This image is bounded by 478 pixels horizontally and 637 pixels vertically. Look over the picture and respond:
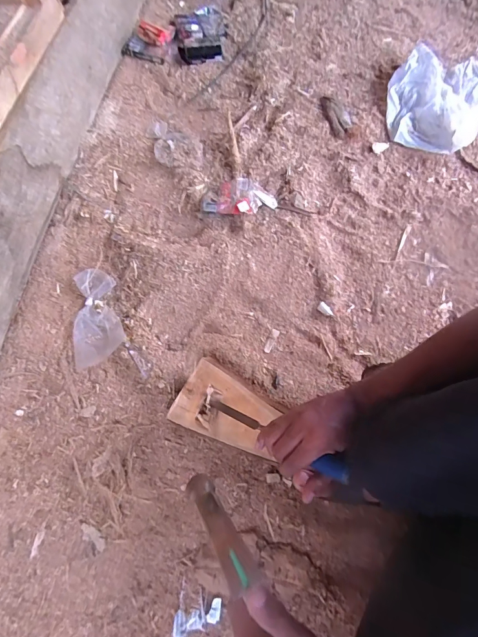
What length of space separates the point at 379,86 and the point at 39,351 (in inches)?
33.84

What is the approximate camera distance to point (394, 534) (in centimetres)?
48.9

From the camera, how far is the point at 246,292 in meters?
0.640

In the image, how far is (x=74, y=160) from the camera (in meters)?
0.734

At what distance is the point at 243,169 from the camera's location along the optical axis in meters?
0.711

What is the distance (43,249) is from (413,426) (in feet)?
2.194

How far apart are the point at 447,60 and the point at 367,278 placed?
0.581 metres

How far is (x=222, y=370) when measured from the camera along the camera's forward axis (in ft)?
1.851

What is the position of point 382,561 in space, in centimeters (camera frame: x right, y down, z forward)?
(18.9, 32.0, 48.6)

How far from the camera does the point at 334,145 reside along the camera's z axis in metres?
0.730

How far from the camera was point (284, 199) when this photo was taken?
688 millimetres

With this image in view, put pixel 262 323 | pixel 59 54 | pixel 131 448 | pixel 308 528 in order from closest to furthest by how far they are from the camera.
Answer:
1. pixel 308 528
2. pixel 131 448
3. pixel 262 323
4. pixel 59 54

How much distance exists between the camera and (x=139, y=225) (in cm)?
71.5

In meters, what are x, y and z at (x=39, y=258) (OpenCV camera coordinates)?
(-0.370, -0.111, 0.676)

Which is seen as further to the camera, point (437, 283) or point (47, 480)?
point (437, 283)

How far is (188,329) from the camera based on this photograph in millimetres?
637

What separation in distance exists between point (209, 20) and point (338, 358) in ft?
3.008

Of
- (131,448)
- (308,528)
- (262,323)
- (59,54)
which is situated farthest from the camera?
(59,54)

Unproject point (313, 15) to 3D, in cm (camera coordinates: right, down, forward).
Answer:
(18.5, -75.1, 90.2)

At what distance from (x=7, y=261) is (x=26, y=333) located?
122mm

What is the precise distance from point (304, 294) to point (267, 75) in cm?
54.0

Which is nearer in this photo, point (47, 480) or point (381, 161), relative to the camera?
point (47, 480)

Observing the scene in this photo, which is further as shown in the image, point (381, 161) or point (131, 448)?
point (381, 161)
